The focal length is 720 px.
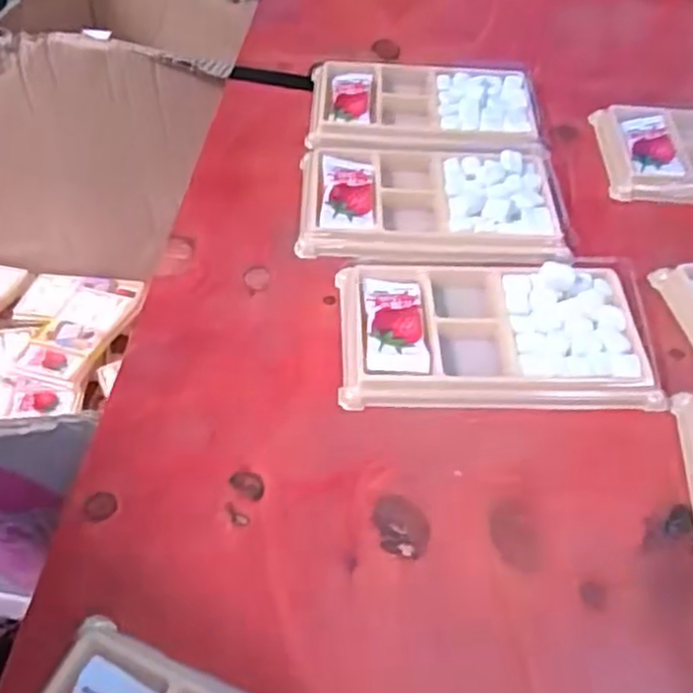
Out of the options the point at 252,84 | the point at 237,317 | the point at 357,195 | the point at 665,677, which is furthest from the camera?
the point at 252,84

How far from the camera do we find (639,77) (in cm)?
50.8

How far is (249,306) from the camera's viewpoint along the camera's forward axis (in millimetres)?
343

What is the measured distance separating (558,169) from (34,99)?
509 mm

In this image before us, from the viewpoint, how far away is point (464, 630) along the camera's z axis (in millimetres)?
249

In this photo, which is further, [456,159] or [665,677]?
[456,159]

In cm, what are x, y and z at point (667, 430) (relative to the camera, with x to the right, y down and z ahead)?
(13.5, 3.5, 30.8)

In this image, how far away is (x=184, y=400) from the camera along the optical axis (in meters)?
0.305

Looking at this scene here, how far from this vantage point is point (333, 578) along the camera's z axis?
26.1 centimetres

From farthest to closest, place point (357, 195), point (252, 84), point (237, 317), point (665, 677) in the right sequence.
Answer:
point (252, 84) → point (357, 195) → point (237, 317) → point (665, 677)

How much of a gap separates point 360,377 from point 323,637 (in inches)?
4.17

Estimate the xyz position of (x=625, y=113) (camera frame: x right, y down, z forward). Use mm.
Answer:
(170, -142, 449)

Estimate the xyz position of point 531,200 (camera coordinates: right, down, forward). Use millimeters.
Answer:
(98, -77, 387)

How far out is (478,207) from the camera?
1.245 ft

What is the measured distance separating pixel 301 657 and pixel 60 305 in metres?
0.643

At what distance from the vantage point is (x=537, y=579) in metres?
0.264

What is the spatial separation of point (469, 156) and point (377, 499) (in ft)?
0.699

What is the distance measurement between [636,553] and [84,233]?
69.2 cm

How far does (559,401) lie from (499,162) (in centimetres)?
15.2

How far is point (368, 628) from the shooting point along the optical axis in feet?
0.813

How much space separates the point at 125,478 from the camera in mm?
280

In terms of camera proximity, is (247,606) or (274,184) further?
(274,184)
